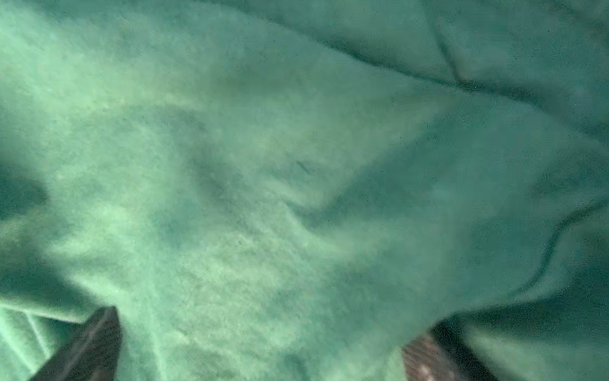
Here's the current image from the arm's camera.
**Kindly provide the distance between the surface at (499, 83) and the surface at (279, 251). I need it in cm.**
6.1 centimeters

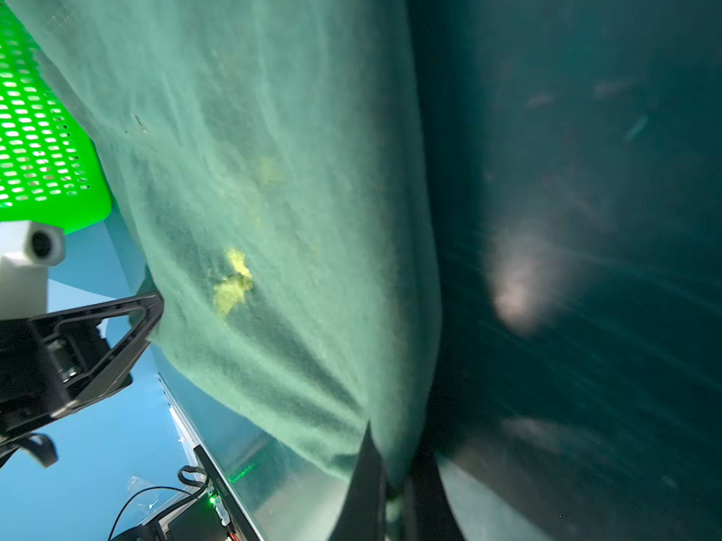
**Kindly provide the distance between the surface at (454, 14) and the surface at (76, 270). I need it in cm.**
68.7 centimeters

